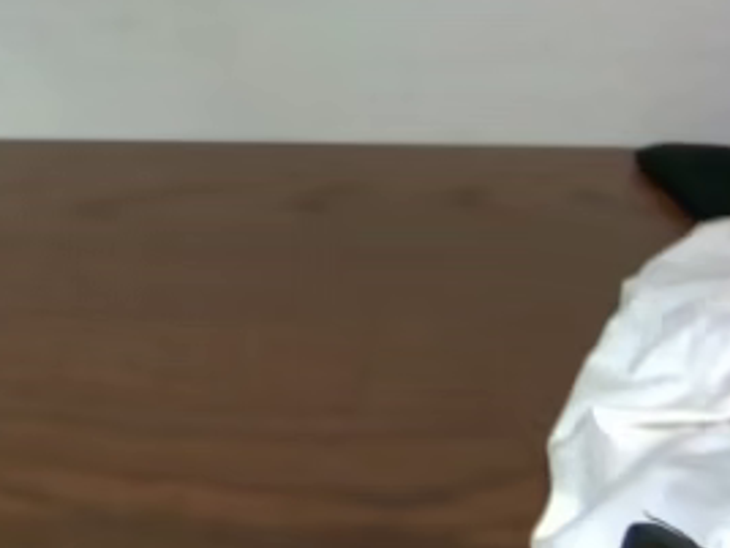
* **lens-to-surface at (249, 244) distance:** 19.6 inches
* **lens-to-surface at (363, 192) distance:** 22.1 inches
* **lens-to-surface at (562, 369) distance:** 16.5 inches
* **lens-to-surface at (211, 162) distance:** 23.1 inches
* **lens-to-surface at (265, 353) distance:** 16.2 inches
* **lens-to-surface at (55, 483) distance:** 12.9 inches
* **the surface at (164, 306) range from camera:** 17.2 inches
